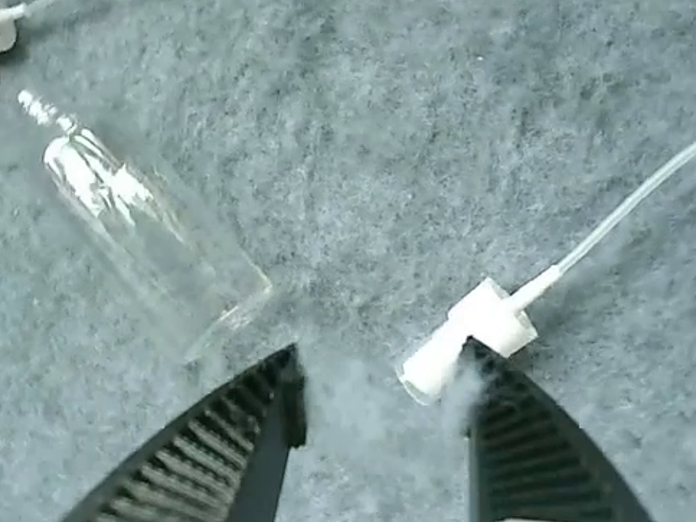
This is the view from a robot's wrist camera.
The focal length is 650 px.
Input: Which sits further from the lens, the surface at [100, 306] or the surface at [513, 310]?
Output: the surface at [100, 306]
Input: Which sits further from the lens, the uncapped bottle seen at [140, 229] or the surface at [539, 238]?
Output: the uncapped bottle seen at [140, 229]
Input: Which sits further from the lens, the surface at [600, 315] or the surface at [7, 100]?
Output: the surface at [7, 100]
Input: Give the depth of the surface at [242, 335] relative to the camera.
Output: about 23.5 centimetres
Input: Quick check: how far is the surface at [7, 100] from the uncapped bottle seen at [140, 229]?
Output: about 7.8 centimetres
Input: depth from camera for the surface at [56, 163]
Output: about 25.1 centimetres
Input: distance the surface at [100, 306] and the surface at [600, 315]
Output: about 18.0 centimetres
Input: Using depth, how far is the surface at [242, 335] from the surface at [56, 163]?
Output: about 10.1 centimetres
